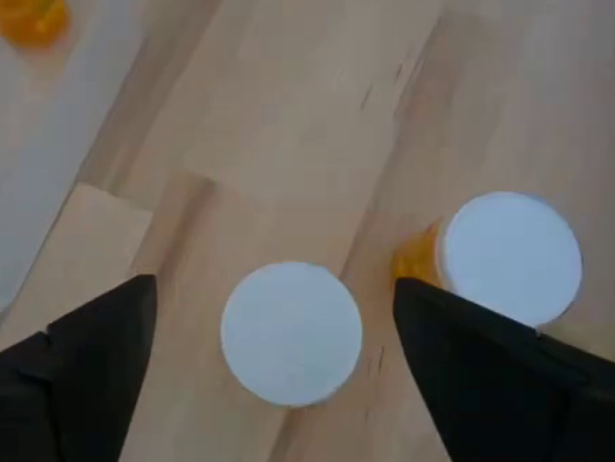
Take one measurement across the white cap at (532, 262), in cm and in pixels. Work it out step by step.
Real size ≈ 4.7 cm
Endpoints: (446, 224), (580, 283)
Size in pixels = √((580 − 446)² + (283 − 224)²) = 146 px
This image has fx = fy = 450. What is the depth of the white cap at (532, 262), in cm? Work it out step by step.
Depth = focal length × real size / size in pixels = 450 × 4.7 / 146 = 14.5 cm
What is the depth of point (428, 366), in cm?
9.1
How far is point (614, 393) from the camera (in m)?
0.055
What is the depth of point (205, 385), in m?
0.201
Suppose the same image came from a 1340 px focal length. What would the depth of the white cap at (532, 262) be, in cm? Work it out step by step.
Depth = focal length × real size / size in pixels = 1340 × 4.7 / 146 = 43.1 cm
